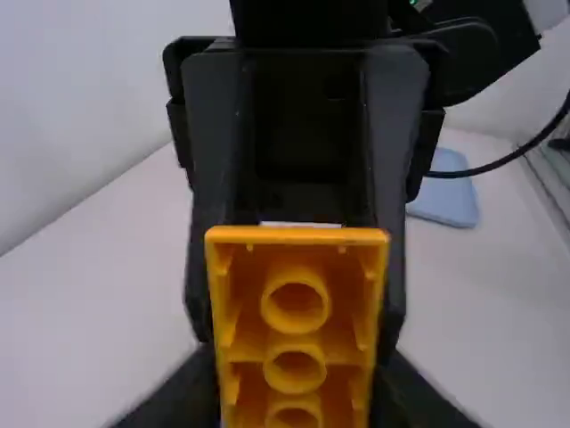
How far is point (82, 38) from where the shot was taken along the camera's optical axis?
43.1 centimetres

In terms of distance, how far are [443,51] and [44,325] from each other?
1.236ft

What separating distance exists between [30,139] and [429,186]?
57.3 centimetres

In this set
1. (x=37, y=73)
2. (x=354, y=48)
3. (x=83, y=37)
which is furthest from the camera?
(x=83, y=37)

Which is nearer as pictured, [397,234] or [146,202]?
[397,234]

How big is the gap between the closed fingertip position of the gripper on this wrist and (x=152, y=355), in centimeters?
25.8

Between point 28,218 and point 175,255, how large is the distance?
7.58 inches

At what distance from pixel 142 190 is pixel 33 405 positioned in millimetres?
308

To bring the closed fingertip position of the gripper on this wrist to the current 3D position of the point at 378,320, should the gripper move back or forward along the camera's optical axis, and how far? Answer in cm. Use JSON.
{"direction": "back", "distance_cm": 2.7}

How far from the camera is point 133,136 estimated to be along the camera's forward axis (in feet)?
1.863

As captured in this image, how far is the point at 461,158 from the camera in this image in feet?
2.351

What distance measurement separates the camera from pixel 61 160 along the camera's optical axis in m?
0.448

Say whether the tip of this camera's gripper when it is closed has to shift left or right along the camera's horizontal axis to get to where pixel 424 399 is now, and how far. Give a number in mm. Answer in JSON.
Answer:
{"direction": "right", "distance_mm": 22}

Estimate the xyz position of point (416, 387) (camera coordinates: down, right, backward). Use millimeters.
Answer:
(30, 22, -61)

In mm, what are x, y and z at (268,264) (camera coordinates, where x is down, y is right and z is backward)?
(9, -5, -67)

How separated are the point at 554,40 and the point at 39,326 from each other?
3.214 feet

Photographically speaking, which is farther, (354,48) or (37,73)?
(37,73)

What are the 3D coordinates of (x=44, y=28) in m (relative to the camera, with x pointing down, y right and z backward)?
(-0.210, -0.276, -0.384)

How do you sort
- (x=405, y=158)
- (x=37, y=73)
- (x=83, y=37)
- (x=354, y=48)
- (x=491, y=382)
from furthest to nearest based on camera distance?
(x=83, y=37) → (x=37, y=73) → (x=491, y=382) → (x=354, y=48) → (x=405, y=158)

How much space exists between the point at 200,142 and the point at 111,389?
276mm

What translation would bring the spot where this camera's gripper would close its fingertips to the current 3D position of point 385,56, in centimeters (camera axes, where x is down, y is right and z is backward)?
(-8.3, 2.7, -0.9)

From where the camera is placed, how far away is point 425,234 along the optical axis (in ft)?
1.614

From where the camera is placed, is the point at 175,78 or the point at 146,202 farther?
the point at 146,202

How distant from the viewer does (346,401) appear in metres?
0.076

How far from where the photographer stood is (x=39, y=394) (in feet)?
0.880

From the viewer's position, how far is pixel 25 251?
38.9cm

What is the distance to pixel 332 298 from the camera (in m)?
0.070
